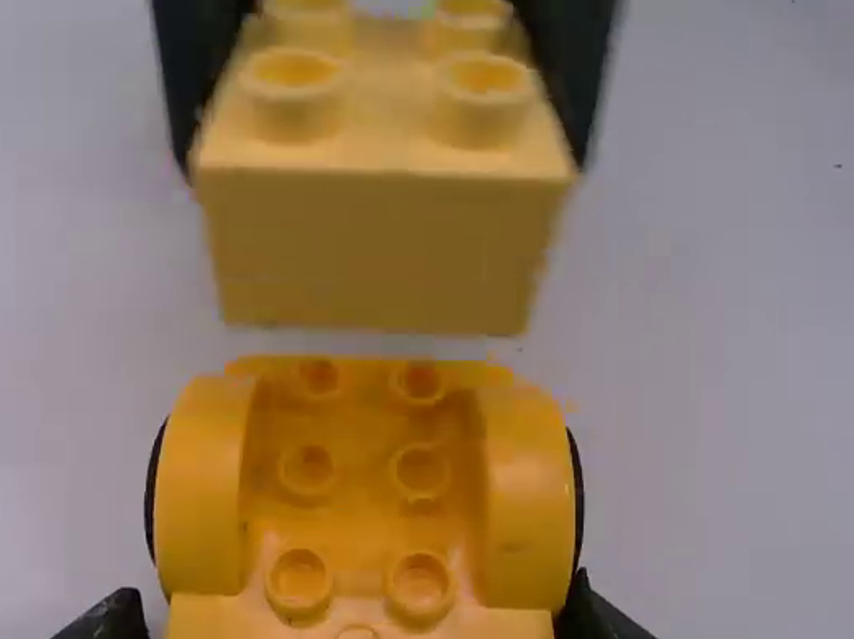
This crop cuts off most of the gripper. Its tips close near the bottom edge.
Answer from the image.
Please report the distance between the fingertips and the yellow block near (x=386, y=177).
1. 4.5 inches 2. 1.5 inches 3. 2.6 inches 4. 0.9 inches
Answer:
3.
